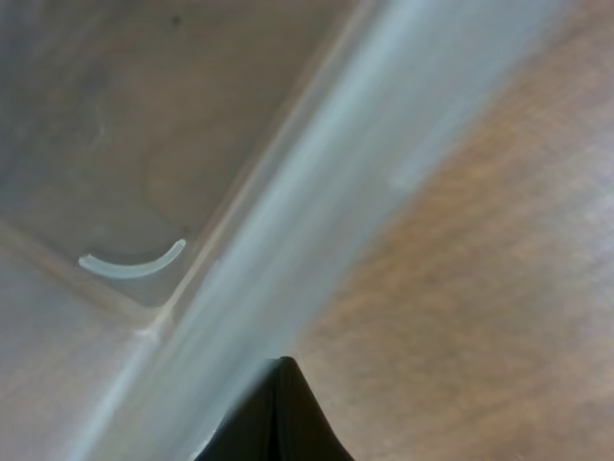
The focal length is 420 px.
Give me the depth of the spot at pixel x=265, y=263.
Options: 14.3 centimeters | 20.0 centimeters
14.3 centimeters
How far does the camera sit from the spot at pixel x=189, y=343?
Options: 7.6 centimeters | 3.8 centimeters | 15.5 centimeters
15.5 centimeters
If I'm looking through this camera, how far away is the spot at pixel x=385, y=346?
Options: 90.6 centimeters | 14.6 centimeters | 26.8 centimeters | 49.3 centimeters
14.6 centimeters
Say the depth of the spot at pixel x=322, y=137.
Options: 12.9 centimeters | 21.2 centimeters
12.9 centimeters
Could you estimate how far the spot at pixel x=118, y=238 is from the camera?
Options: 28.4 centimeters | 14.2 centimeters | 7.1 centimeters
14.2 centimeters
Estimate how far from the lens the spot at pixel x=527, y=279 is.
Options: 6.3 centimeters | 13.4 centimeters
13.4 centimeters
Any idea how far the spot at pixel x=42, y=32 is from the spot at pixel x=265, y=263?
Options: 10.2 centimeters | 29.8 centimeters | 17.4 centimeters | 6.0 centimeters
10.2 centimeters
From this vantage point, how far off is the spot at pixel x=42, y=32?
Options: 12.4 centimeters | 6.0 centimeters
12.4 centimeters
